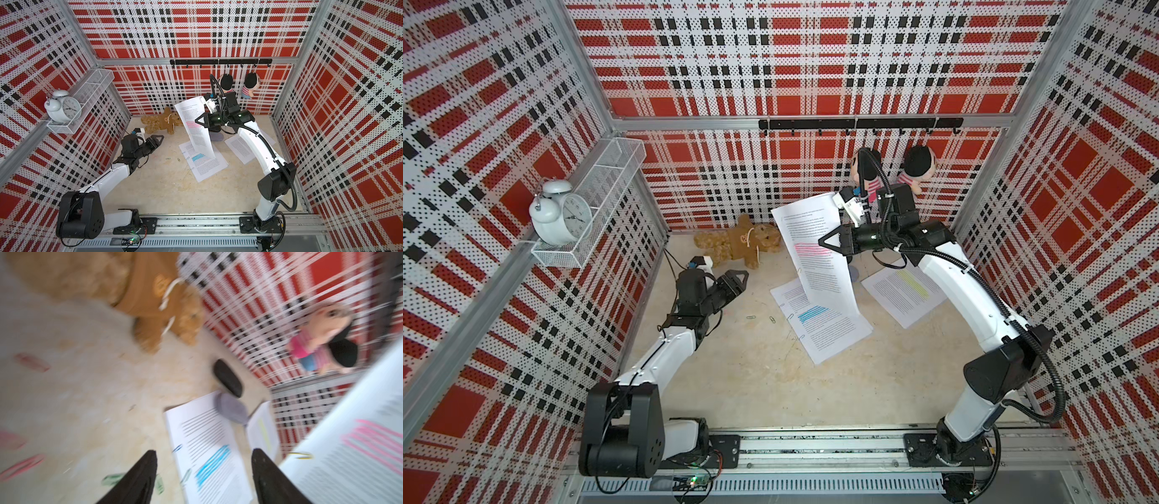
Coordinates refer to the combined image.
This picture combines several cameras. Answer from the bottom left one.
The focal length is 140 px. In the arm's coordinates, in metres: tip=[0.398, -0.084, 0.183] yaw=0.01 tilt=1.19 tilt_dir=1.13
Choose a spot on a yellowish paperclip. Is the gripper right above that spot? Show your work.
Yellowish paperclip: pixel (302, 455)
Spot straight below the gripper: (111, 460)
Error right in the image ≈ 0.253 m
Error up in the image ≈ 0.006 m
Image right, in the arm's axes = (cos(yaw), sin(yaw)) = (cos(0.01), sin(0.01)) = (1.000, 0.010)
Image up, in the arm's axes = (-sin(yaw), cos(yaw)) = (-0.010, 1.000)
Move = error right × image right + error up × image up = 0.253 × (1.000, 0.010) + 0.006 × (-0.010, 1.000) = (0.253, 0.009) m
Target = tip + move = (0.398, -0.084) + (0.253, 0.009) = (0.651, -0.075) m
Length of the move = √(0.253² + 0.009²) = 0.253 m
Lined up (within 0.02 m)? 0.253 ≥ 0.02, so no
